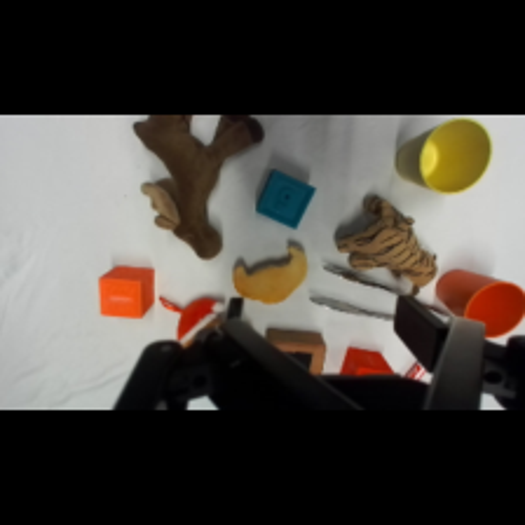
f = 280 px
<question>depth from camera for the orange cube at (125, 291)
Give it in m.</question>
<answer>The depth is 0.377 meters.</answer>
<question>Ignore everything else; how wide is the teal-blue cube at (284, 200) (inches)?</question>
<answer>Somewhere near 2.2 inches.</answer>
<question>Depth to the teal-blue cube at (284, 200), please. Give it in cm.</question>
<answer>Depth: 35.1 centimeters.</answer>
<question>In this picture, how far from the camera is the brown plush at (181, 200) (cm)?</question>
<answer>34.8 centimeters or so.</answer>
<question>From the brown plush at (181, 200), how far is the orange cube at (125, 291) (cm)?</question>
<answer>The distance is about 14.5 centimeters.</answer>
